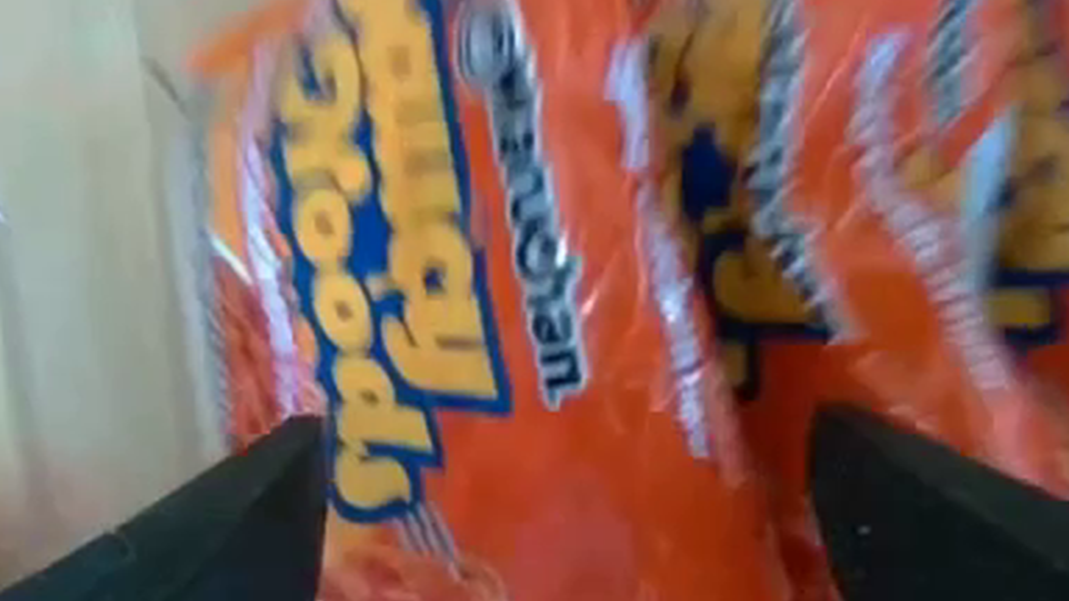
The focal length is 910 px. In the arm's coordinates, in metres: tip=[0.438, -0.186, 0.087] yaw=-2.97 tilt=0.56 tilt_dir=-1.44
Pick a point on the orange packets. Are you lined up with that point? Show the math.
Orange packets: at (527, 340)
Going straight down, the gripper lands at: (554, 465)
Error right in the image ≈ -0.004 m
Error up in the image ≈ 0.015 m
Image right, in the arm's axes = (cos(yaw), sin(yaw)) = (cos(-2.97), sin(-2.97)) = (-0.985, -0.171)
Image up, in the arm's axes = (-sin(yaw), cos(yaw)) = (0.171, -0.985)
Move = error right * image right + error up * image up = -0.004 * (-0.985, -0.171) + 0.015 * (0.171, -0.985) = (0.007, -0.014) m
Goal = tip + move = (0.438, -0.186) + (0.007, -0.014) = (0.445, -0.200) m
Length of the move = sqrt(0.007^2 + (-0.014)^2) = 0.016 m
Lined up (within 0.02 m)? 0.016 < 0.02, so yes
